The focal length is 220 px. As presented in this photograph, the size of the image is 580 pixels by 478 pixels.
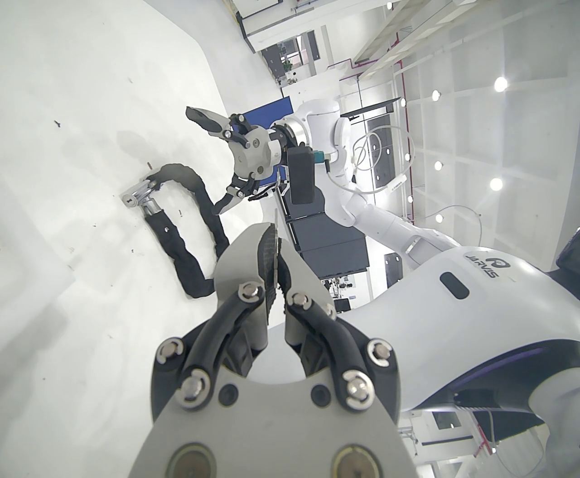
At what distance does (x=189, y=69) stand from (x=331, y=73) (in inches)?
282.24

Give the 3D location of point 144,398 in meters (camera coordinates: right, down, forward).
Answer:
(-0.135, 0.159, 0.210)

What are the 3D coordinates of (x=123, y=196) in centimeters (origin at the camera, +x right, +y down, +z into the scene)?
(-18.2, -5.5, 24.9)

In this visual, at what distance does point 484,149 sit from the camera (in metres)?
3.471

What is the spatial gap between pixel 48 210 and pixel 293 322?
224mm

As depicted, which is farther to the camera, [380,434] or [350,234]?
[350,234]

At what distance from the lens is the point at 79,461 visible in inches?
5.45

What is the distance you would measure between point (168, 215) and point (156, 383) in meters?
0.300

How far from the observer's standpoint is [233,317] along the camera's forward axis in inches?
3.17

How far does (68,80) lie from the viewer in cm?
20.7

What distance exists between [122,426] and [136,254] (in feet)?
0.553

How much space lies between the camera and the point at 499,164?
327.2cm

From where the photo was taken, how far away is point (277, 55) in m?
5.661

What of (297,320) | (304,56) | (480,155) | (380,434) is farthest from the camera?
(304,56)

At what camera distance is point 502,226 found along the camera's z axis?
11.584ft

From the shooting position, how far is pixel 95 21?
0.252m

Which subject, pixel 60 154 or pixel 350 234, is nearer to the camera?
pixel 60 154
